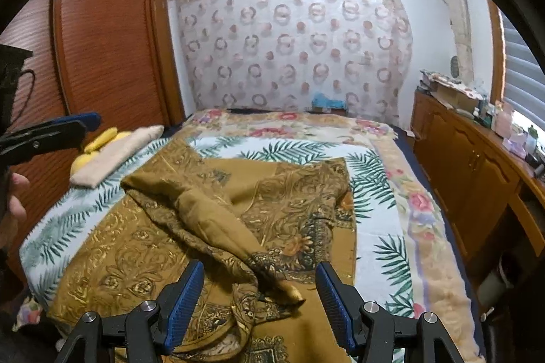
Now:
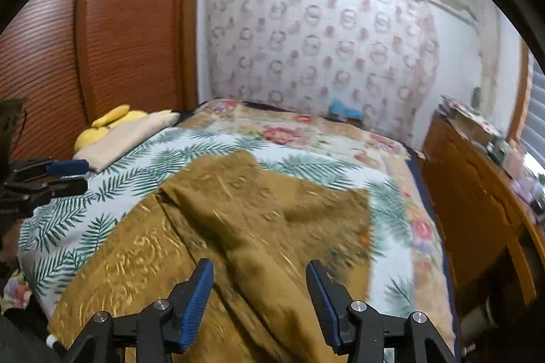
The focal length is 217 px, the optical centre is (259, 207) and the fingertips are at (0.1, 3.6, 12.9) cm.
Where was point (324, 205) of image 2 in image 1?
[300, 175]
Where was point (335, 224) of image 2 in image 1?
[313, 191]
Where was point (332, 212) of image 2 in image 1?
[309, 180]
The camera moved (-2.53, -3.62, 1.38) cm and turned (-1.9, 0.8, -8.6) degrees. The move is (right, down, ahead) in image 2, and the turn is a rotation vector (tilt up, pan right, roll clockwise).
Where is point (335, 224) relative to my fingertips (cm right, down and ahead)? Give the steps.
Match in image 1: (313, 191)
Lens distortion: small
Corrected for the turn = (313, 191) rotated by (1.9, -0.8, 8.6) degrees = (312, 192)
Shift in y = 192 − 224 = -32 px
Pixels from centre = 192 − 207 = -15 px
Depth = (focal length × move down − pixels from centre × move ahead) / shift = (217 × (-3.62) − (-15) × 1.38) / (-32) = (-785.54 − (-20.7)) / (-32) = -764.84 / (-32) = 23.9 cm
Right of the camera ≈ 8.8 cm
Down from the camera ≈ 2.0 cm
Offset = (right, down, depth) − fingertips = (8.8, 2.0, 23.9) − (0.1, 3.6, 12.9) = (8.7, -1.6, 11.0) cm
Would the fingertips close on that exact spot? no
